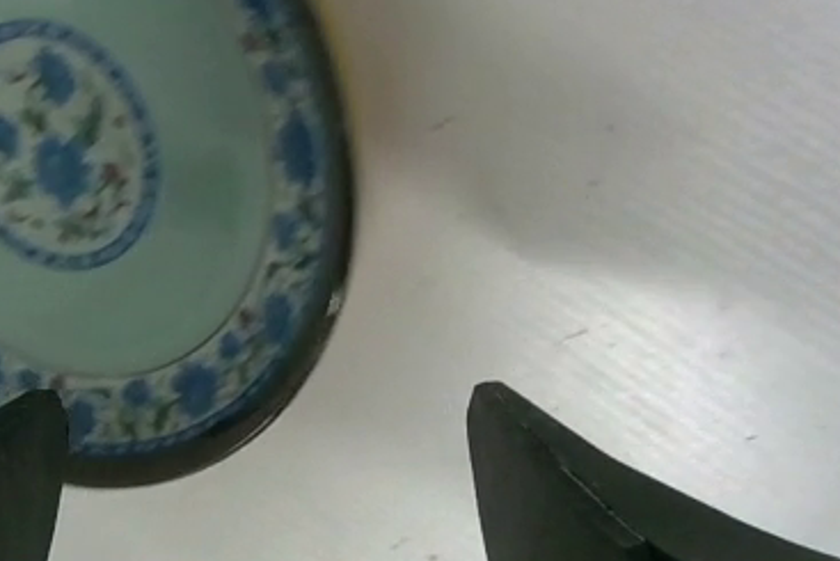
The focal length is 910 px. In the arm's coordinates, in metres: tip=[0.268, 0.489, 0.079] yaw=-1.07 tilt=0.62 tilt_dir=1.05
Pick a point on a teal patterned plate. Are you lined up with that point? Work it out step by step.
Teal patterned plate: pixel (30, 95)
Going straight down, the gripper lands at: (312, 349)
Offset right in the picture ≈ -0.066 m
Offset up in the picture ≈ 0.043 m
Picture right, in the arm's axes = (cos(yaw), sin(yaw)) = (cos(-1.07), sin(-1.07)) = (0.480, -0.877)
Picture up, in the arm's axes = (-sin(yaw), cos(yaw)) = (0.877, 0.480)
Move = offset right × picture right + offset up × picture up = -0.066 × (0.480, -0.877) + 0.043 × (0.877, 0.480) = (0.006, 0.079) m
Target = tip + move = (0.268, 0.489) + (0.006, 0.079) = (0.274, 0.568) m
Length of the move = √(0.006² + 0.079²) = 0.079 m
Lined up (within 0.02 m)? 0.079 ≥ 0.02, so no
